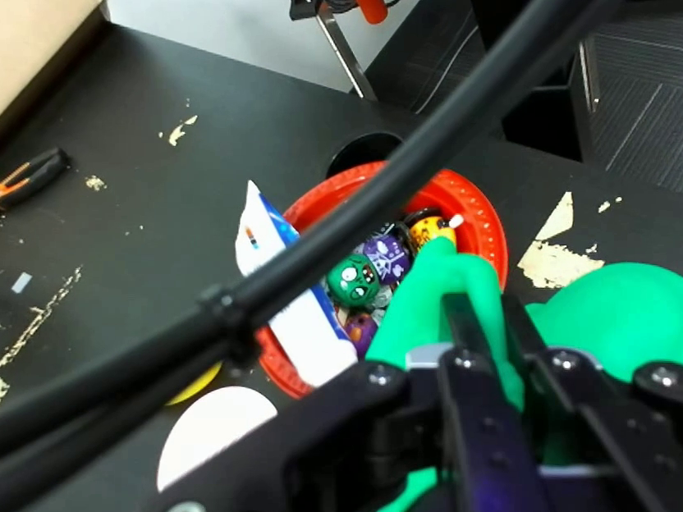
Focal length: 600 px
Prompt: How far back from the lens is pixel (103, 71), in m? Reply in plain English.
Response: From the lens, pixel (103, 71) is about 0.745 metres away.

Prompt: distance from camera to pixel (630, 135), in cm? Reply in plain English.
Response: The camera is separated from pixel (630, 135) by 127.1 centimetres.

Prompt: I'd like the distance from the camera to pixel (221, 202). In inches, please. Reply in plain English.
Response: From the viewpoint of this photo, pixel (221, 202) is 21.4 inches away.

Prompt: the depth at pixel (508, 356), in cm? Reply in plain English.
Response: In camera coordinates, pixel (508, 356) has a depth of 14.7 centimetres.

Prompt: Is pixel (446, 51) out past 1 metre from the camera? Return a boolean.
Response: True

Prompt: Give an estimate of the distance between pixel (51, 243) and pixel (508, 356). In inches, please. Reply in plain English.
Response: The real-world distance between pixel (51, 243) and pixel (508, 356) is approximately 22.9 inches.

